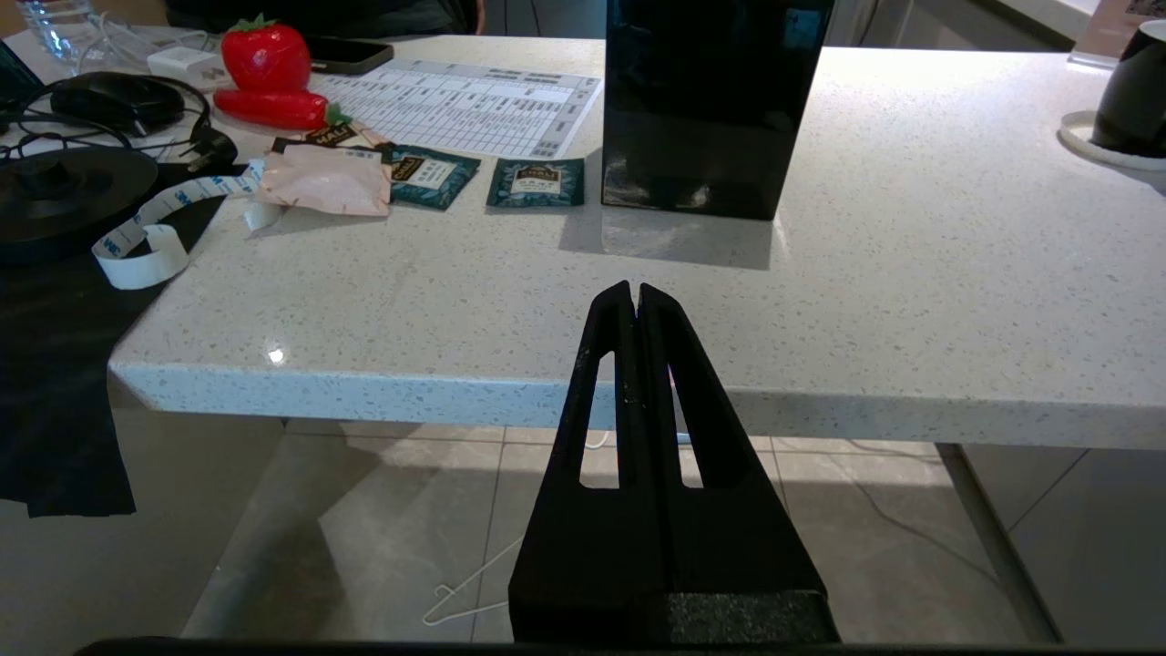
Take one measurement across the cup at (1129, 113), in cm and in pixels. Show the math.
True span ≈ 9.2 cm
Opposite edges: (1129, 43), (1129, 153)
Apparent span = 153 - 43 = 110 px
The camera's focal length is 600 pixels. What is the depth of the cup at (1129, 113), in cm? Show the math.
Depth = focal length * true span / apparent span = 600 * 9.2 / 110 = 50.2 cm
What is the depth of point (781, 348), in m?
0.344
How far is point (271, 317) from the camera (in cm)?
35.3
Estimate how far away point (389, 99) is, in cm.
61.1
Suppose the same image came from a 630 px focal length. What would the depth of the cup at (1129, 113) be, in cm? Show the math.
Depth = focal length * true span / apparent span = 630 * 9.2 / 110 = 52.7 cm
